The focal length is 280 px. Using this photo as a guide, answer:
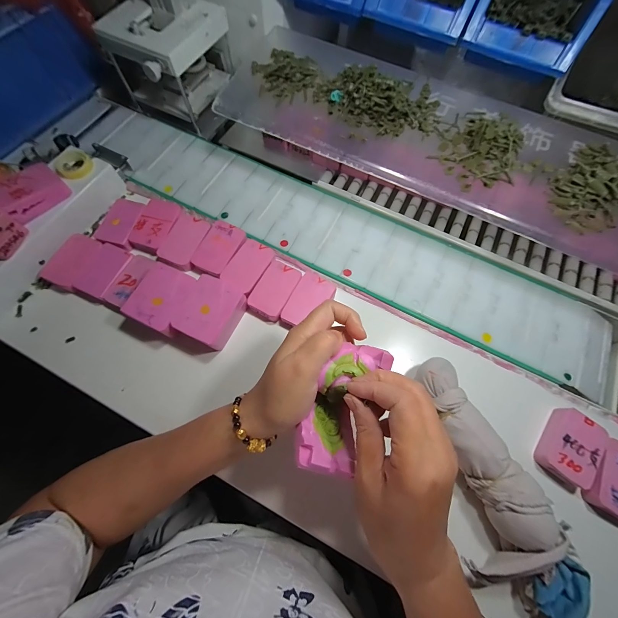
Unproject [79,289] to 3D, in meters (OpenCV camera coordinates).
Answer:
(-0.277, -0.024, 0.337)

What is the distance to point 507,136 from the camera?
305 millimetres

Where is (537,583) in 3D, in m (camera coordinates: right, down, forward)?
(0.199, 0.240, 0.244)

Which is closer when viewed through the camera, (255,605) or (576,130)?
(255,605)

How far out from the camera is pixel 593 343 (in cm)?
34.7

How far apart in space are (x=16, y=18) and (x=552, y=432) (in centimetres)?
82.3

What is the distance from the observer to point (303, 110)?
1.108 feet

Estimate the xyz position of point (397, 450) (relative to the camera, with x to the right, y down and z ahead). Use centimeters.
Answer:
(5.5, 8.7, 17.2)

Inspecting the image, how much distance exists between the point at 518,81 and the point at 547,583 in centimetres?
59.5

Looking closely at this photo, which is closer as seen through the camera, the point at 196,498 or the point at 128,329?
the point at 128,329

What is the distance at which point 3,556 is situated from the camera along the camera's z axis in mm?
185

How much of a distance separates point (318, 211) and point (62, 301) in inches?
13.92

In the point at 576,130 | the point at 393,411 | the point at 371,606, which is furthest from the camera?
the point at 576,130

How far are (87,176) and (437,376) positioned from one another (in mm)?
497

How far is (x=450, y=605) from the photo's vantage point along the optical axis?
0.18 metres

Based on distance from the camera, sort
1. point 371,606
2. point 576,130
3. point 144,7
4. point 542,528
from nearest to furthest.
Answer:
point 542,528 < point 371,606 < point 576,130 < point 144,7

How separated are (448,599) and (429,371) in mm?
172

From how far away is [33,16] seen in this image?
375mm

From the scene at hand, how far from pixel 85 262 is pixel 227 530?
14.08 inches

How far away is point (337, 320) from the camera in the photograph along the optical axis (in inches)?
9.86

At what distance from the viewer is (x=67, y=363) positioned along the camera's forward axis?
32.7cm

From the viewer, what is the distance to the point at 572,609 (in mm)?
234

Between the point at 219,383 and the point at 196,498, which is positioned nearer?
the point at 219,383
